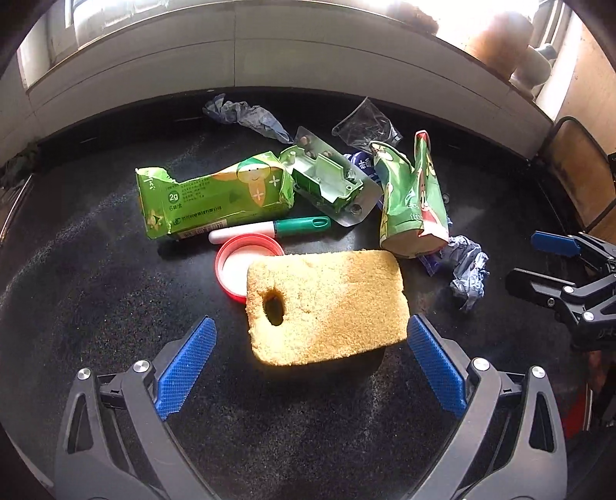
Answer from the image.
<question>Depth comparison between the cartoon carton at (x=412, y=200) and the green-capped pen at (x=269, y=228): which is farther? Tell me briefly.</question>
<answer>Probably the green-capped pen.</answer>
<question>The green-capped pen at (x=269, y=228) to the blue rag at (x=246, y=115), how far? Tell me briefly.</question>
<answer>Approximately 17.6 cm.</answer>
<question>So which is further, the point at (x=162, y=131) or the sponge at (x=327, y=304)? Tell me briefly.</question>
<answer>The point at (x=162, y=131) is the farther one.</answer>
